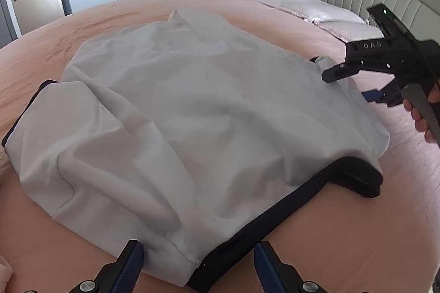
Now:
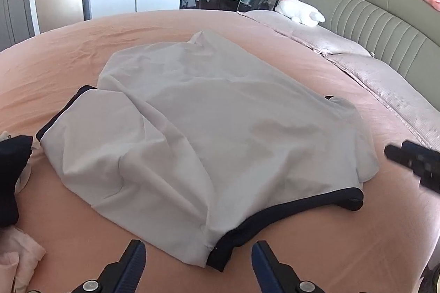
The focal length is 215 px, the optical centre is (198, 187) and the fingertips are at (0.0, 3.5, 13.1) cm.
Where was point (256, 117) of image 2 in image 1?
[235, 88]
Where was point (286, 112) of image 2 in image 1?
[272, 80]
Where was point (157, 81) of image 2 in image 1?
[126, 64]
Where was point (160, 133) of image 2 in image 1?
[117, 121]
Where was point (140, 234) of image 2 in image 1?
[102, 246]
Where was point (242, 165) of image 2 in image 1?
[221, 146]
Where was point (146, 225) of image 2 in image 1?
[106, 235]
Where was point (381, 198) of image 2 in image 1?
[396, 178]
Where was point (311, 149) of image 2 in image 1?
[305, 119]
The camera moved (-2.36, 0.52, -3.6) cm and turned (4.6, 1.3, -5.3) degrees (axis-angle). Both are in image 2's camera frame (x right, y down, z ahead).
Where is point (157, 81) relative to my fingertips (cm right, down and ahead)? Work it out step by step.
In image 1: (126, 64)
Lens distortion: too large to triangulate
Depth by eye ≈ 25.4 cm
Right of the camera ≈ -5.3 cm
Down from the camera ≈ -14.0 cm
From the fingertips = (right, down, depth) - fingertips = (-5.3, -14.0, 25.4) - (0.0, 3.5, 13.1) = (-5.3, -17.5, 12.3) cm
Between the fingers? no
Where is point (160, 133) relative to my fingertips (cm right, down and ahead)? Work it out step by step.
In image 1: (117, 121)
Lens distortion: too large to triangulate
Depth by eye ≈ 17.7 cm
Right of the camera ≈ -3.2 cm
Down from the camera ≈ -4.6 cm
From the fingertips = (right, down, depth) - fingertips = (-3.2, -4.6, 17.7) - (0.0, 3.5, 13.1) = (-3.2, -8.1, 4.6) cm
Between the fingers? no
